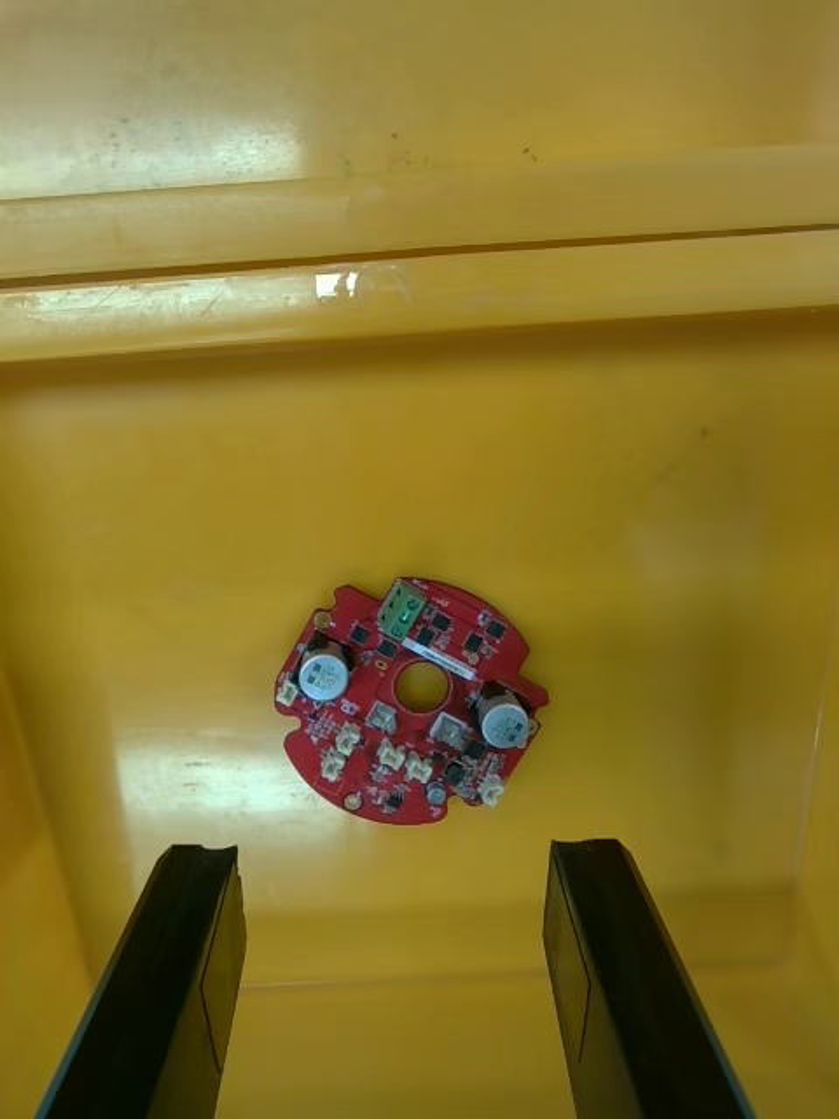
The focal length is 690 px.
Query: Can you estimate how wide the red circuit board actually is? Tell me briefly.
Result: Somewhere near 8.9 centimeters.
